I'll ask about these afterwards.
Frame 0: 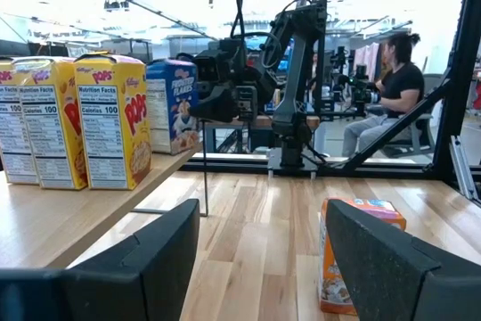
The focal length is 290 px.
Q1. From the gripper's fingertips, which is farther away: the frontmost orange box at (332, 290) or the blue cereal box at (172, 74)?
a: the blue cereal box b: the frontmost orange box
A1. a: the blue cereal box

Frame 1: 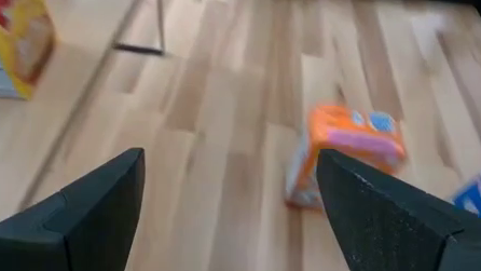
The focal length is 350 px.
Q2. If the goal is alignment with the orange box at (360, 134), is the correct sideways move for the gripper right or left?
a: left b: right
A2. b: right

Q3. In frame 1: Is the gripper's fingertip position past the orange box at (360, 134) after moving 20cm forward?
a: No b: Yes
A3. b: Yes

